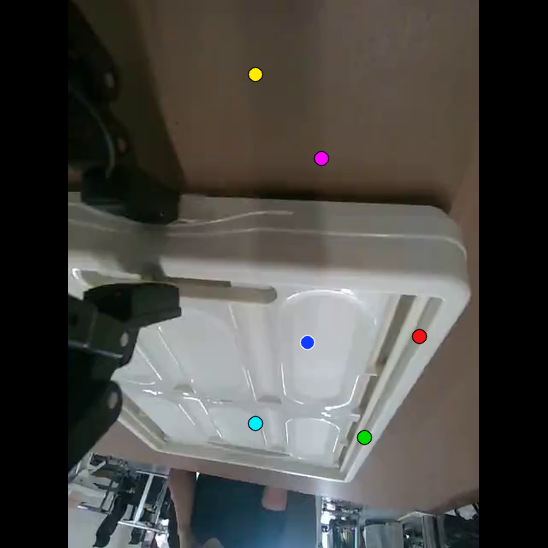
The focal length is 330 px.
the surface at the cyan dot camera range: 36.2 cm
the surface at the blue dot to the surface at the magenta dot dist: 12.0 cm
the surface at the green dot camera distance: 30.4 cm
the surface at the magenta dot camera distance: 15.1 cm
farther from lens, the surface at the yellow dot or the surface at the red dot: the surface at the red dot
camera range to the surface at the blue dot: 22.0 cm
